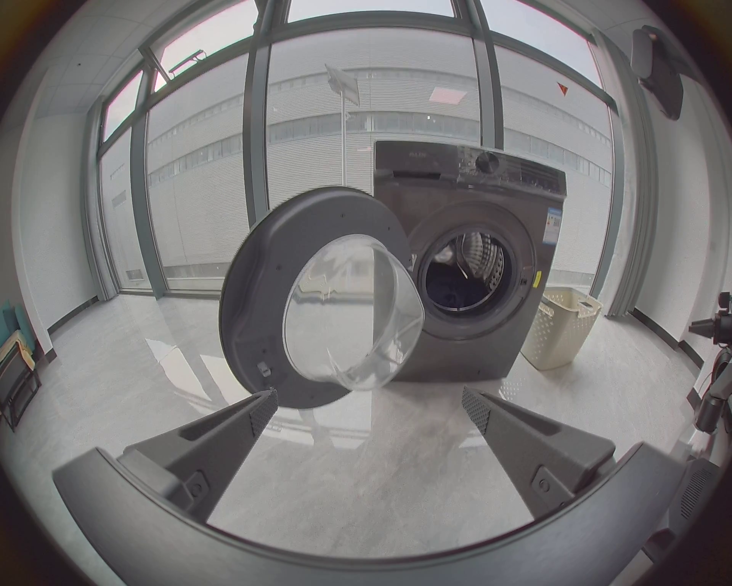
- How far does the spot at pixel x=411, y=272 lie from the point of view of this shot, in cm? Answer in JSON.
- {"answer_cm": 54.8}
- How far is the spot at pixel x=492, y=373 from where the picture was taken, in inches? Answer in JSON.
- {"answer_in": 27.3}
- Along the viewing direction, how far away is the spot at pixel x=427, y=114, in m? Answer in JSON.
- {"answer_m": 0.922}
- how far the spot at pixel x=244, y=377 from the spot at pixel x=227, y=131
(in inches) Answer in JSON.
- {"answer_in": 65.2}
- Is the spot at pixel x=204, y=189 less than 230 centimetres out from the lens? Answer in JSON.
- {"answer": true}
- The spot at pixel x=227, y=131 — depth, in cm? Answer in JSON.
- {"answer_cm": 96.6}
